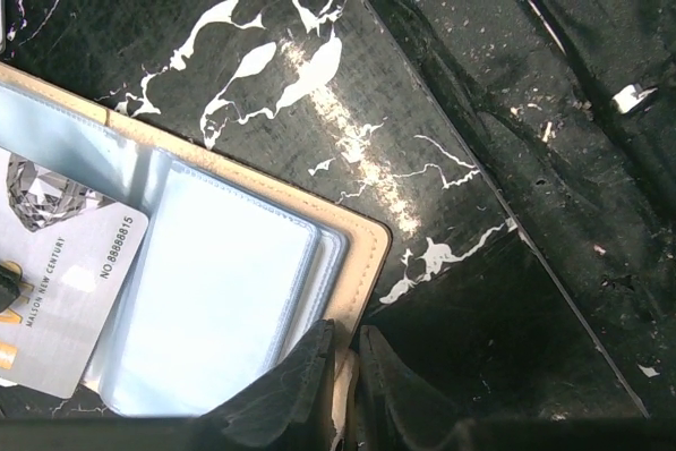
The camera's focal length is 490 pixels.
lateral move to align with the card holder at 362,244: right 0.2 in
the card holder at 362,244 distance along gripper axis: 0.8 in
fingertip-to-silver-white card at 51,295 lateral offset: left 4.0 in
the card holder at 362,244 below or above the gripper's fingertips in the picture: above
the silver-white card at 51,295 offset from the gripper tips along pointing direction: 0.8 in
